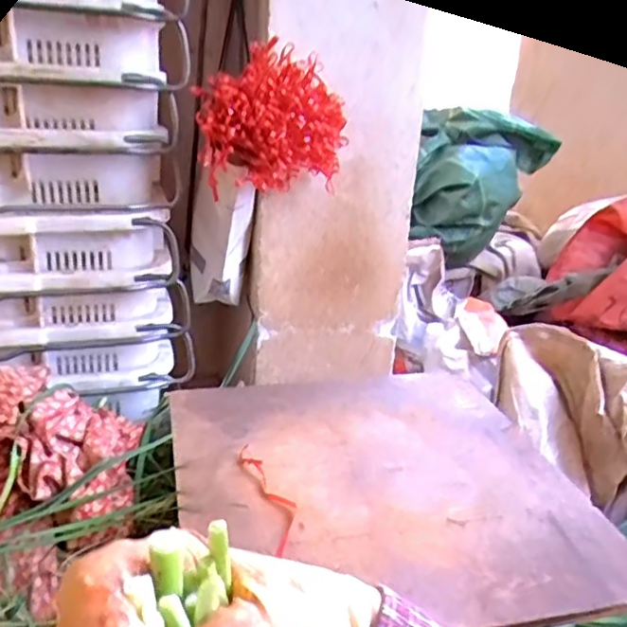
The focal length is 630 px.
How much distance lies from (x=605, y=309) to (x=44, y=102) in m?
1.122

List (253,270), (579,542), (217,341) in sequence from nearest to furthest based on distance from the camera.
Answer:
(579,542), (253,270), (217,341)

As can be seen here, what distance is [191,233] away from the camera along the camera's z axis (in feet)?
3.272

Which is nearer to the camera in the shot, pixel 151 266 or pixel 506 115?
pixel 151 266

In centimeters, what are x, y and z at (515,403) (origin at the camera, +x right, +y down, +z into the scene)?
(33.7, 15.1, 104.7)

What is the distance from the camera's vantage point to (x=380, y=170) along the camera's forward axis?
0.948 m

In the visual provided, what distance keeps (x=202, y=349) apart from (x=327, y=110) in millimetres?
667

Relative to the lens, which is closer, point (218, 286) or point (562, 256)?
point (218, 286)

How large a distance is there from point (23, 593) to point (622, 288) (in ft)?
3.910

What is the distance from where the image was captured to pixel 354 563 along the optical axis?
55.6 centimetres

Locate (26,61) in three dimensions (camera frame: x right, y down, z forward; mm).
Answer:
(-344, -302, 751)

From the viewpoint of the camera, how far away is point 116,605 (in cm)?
16.5

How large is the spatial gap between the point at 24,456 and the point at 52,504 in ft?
0.210

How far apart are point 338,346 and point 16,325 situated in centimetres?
50.0

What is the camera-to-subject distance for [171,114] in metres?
0.830

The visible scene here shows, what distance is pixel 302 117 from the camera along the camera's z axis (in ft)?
2.702

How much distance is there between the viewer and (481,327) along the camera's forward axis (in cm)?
126.6

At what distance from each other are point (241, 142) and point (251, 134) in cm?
1.9

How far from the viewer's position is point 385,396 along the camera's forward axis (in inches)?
33.10

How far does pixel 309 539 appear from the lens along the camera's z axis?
1.912ft

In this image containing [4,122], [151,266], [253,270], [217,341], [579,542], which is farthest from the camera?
[217,341]

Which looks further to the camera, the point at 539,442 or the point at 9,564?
the point at 539,442

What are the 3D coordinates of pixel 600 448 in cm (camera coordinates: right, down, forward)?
(47.1, 22.1, 102.8)
